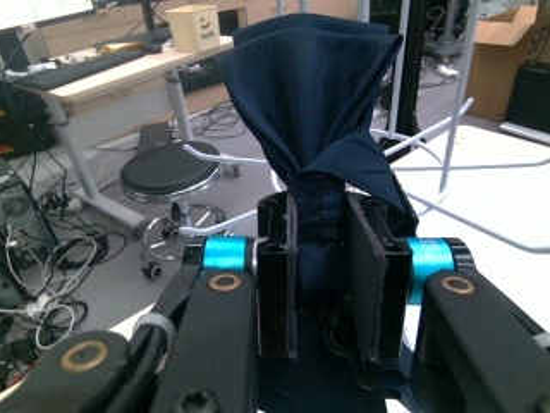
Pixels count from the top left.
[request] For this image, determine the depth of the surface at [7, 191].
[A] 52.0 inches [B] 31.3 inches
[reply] A
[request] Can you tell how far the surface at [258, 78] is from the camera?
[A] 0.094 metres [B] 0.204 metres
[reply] A
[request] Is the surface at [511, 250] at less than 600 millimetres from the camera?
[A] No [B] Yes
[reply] B
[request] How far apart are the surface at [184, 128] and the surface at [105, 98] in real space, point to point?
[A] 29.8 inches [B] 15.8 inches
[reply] B
